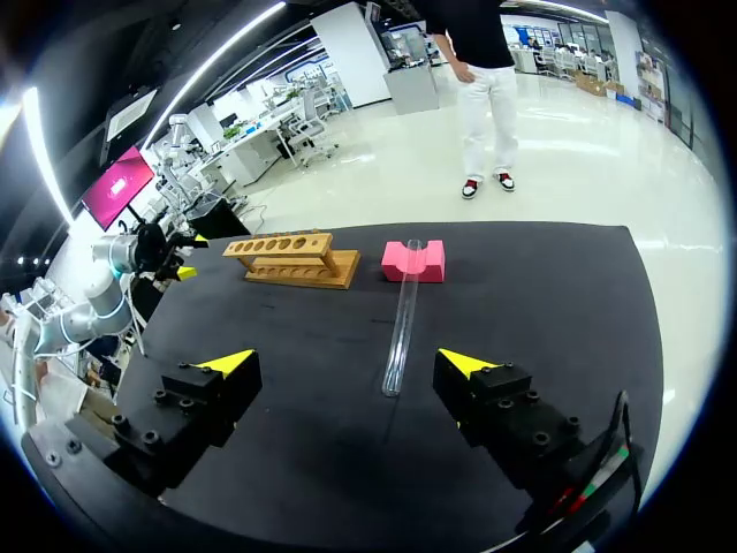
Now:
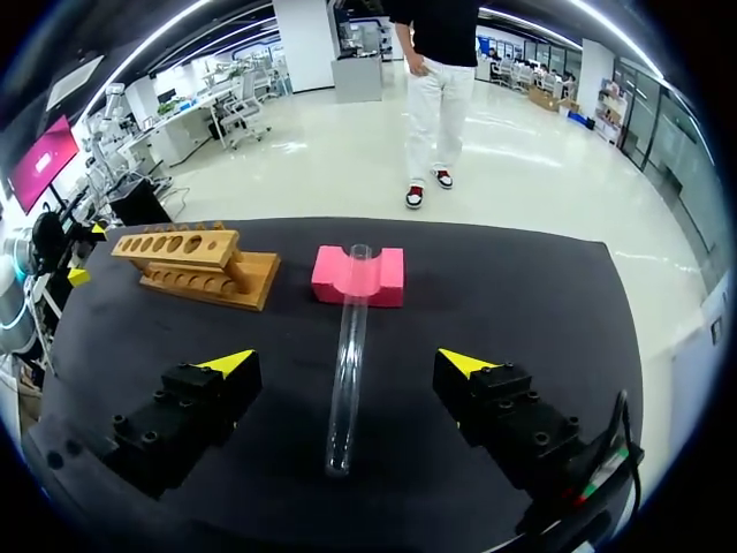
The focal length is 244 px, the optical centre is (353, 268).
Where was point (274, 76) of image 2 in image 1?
[332, 93]
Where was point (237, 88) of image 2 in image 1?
[299, 108]
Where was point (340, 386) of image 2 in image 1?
[399, 334]
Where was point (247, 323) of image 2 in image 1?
[334, 300]
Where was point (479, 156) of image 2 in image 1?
[537, 154]
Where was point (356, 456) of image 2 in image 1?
[405, 383]
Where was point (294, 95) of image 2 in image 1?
[354, 110]
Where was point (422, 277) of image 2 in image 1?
[459, 261]
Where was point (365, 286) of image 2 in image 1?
[417, 266]
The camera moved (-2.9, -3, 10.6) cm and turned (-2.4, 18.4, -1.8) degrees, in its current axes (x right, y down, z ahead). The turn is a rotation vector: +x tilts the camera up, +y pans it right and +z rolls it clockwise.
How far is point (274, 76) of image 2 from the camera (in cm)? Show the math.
Same point in image 1: (332, 93)
Lens distortion: too large to triangulate
Depth ≈ 364.4 cm
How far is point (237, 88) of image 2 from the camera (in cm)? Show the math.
Same point in image 1: (299, 108)
Lens distortion: too large to triangulate
Depth ≈ 236.8 cm
